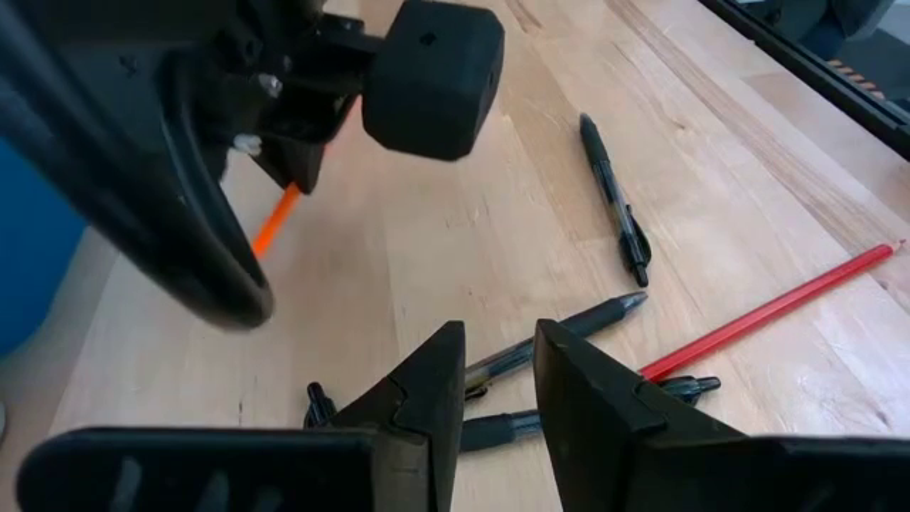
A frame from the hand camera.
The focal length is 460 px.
From the wrist camera, does the red pencil show up left or right of the gripper? -> right
From the wrist camera, does the blue bin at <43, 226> show up left or right of the gripper? -> left
From the wrist camera, does the black pen at <633, 242> show up left or right of the gripper? -> right
would 20 cm of forward travel leave the gripper short of the red pencil
Answer yes or no. -> no
How far into the scene is the black pen at <633, 242>, counting from the camera? -> 23.1 cm
How much more must the gripper move forward for its fingers to be level with the blue bin? -> 10.9 cm
